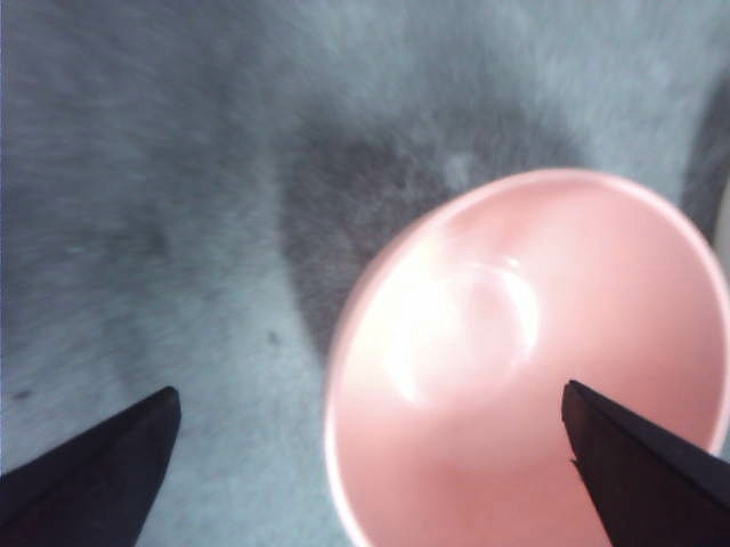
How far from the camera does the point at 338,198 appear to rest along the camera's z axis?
0.171 m

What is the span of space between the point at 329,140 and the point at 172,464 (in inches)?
4.60

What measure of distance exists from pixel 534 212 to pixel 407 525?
96mm

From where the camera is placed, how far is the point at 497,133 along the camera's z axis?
7.20 inches

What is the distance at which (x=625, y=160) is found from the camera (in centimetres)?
19.8

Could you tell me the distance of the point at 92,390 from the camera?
0.160 m

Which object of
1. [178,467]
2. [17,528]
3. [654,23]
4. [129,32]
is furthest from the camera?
[654,23]

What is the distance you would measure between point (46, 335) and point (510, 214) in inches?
5.61

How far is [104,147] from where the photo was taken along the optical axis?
0.151 m

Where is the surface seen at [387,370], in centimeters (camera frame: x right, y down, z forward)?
(0.5, 3.3, 17.4)

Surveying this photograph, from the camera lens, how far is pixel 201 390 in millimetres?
168

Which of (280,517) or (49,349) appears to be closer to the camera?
(49,349)

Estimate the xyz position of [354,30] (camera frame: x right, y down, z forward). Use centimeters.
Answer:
(-0.6, -7.8, 16.5)

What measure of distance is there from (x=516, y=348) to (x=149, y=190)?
0.134 metres

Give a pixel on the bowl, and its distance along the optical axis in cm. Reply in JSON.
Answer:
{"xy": [525, 365], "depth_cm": 19.0}

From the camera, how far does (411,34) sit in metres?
0.170

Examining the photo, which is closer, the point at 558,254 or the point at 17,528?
the point at 17,528

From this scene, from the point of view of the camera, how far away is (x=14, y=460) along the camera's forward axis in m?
0.156
